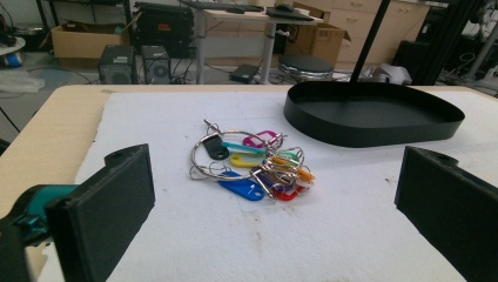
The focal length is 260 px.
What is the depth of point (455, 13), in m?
1.154
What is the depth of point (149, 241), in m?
0.183
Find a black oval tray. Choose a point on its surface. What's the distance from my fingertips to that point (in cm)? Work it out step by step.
Where the fingertips would meet: pixel (270, 157), depth: about 11.4 cm
Black oval tray: pixel (376, 111), depth: about 43.6 cm
Ahead = object depth - fingertip depth = 43.6 - 11.4 = 32.2 cm
Right of the fingertips: about 20.9 cm
Down from the fingertips: about -5.9 cm
Total distance = sqrt(ahead^2 + right^2 + down^2) = sqrt(32.2^2 + 20.9^2 + (-5.9)^2) = 38.8 cm
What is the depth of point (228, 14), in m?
1.328
